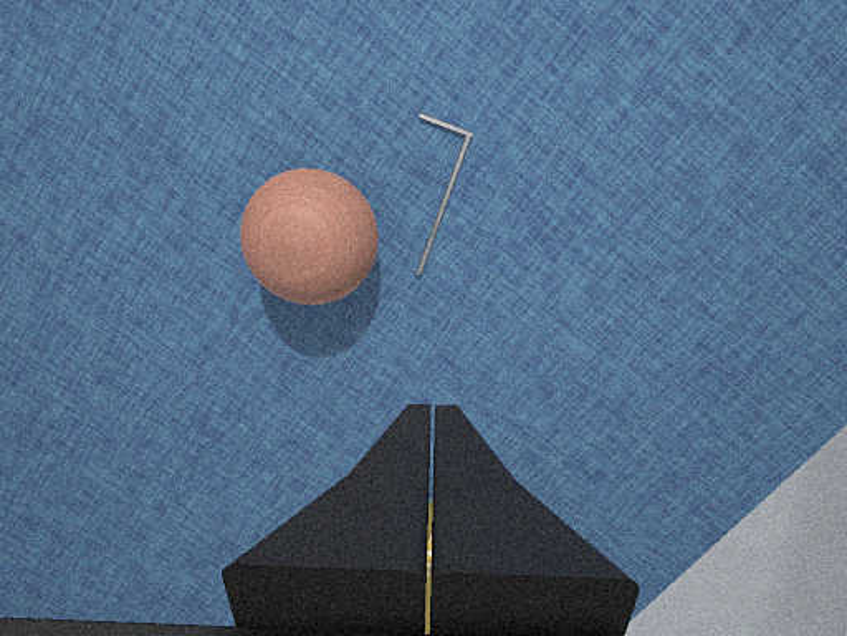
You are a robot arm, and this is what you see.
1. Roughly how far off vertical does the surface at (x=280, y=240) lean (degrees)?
~80 deg
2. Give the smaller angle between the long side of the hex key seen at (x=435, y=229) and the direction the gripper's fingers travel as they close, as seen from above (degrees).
~71 deg
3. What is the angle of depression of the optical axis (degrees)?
~75 deg
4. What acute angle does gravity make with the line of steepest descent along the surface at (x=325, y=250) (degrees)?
~66 deg
